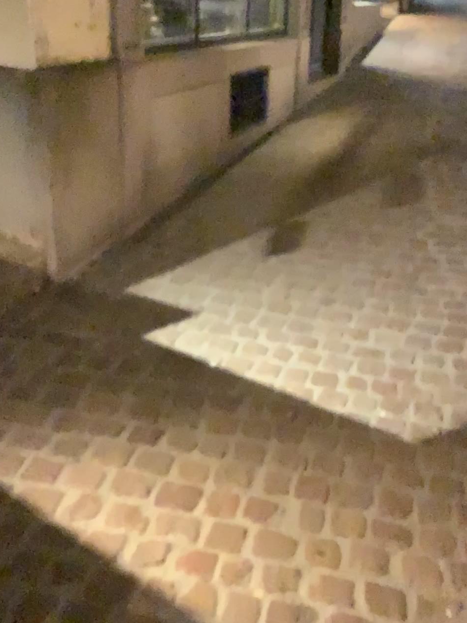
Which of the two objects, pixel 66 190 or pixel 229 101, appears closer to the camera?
pixel 66 190

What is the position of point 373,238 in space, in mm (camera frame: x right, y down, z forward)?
(615, -319, 3530)

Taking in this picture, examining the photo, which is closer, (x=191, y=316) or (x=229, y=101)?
(x=191, y=316)

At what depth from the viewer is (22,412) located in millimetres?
2181

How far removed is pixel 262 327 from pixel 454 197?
179cm

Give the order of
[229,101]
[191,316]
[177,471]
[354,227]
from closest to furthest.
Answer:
[177,471] → [191,316] → [354,227] → [229,101]

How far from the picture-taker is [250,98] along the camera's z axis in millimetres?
4917

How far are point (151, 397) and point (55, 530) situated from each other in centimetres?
60

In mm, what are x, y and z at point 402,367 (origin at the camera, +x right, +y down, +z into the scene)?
(531, 177, 2490)

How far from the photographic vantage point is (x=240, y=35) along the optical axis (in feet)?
15.5

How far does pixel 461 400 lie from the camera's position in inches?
91.9

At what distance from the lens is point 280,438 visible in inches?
83.9

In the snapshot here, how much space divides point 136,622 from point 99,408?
0.78 m

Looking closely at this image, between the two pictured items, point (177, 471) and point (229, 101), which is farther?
point (229, 101)

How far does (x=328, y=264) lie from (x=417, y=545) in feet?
5.36

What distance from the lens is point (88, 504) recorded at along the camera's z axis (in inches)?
72.9

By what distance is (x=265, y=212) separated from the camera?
12.5ft

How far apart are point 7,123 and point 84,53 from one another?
38 cm

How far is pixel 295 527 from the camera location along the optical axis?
1820 millimetres

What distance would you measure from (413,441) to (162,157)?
6.98ft

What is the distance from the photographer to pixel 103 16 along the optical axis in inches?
118

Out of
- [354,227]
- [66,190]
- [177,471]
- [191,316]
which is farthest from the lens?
[354,227]

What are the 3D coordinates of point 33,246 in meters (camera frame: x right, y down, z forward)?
(-0.75, -0.24, 3.00)
